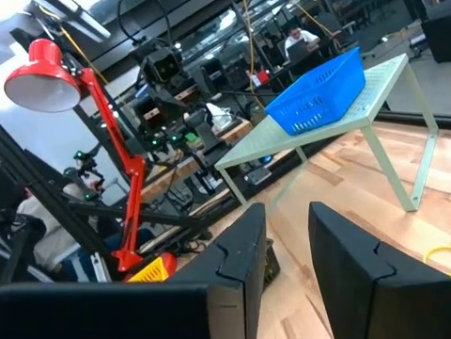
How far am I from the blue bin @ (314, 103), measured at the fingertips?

32.1 centimeters.

